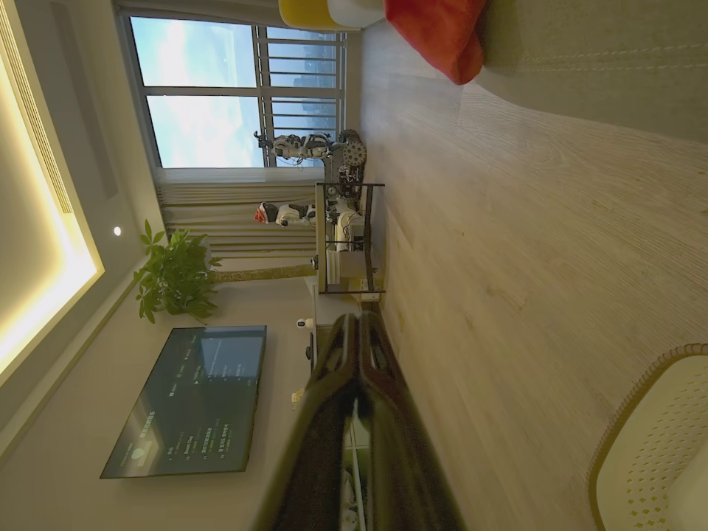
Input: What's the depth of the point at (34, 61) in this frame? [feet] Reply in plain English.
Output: 8.9 ft from the camera.
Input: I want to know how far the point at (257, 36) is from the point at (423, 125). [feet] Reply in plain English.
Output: 8.7 ft or so.
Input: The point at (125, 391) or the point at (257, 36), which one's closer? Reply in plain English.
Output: The nearer one is the point at (125, 391).
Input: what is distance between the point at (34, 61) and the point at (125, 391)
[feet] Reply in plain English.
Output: Around 8.5 ft.
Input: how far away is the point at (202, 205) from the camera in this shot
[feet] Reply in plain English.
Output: Estimated at 12.6 ft.
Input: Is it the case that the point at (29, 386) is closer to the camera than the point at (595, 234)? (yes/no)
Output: No
